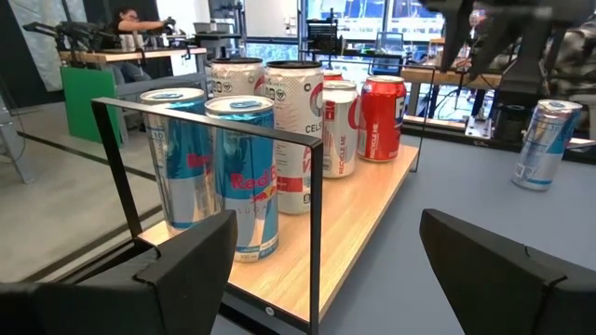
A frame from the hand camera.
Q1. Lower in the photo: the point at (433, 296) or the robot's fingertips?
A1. the point at (433, 296)

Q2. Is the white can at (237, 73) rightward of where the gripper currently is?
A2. no

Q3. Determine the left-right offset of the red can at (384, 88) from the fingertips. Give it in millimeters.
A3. right by 105 millimeters

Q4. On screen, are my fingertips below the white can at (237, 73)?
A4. yes

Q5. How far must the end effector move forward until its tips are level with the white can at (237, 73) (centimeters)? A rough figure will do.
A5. about 22 centimeters

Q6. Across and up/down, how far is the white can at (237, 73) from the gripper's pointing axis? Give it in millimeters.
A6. left by 74 millimeters, up by 45 millimeters

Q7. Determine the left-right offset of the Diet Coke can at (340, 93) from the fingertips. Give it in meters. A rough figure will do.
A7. right by 0.04 meters

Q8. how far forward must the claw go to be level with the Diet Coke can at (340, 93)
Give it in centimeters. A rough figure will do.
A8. about 28 centimeters

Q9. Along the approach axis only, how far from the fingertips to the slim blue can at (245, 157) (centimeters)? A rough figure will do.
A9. about 11 centimeters

